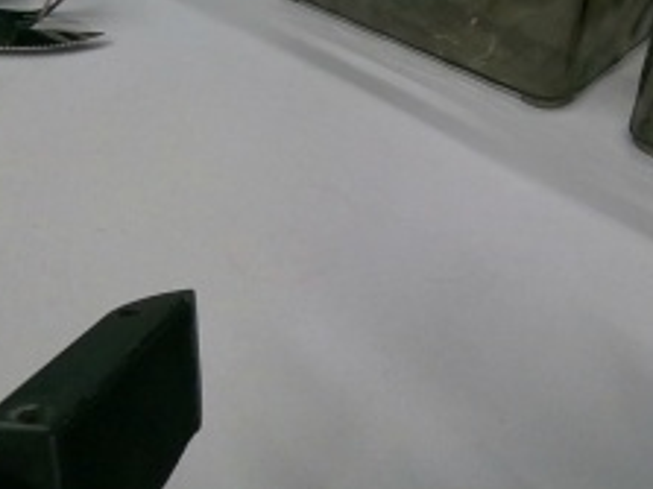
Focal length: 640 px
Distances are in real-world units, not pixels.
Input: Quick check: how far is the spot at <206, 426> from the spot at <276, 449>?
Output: approx. 1.9cm
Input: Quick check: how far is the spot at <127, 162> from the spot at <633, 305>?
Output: approx. 16.6cm
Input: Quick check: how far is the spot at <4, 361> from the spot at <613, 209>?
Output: approx. 17.0cm
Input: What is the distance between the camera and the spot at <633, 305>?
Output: approx. 15.1cm
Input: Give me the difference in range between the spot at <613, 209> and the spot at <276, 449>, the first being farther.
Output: approx. 3.2cm
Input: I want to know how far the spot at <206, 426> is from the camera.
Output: approx. 14.9cm
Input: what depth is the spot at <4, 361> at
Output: approx. 17.3cm
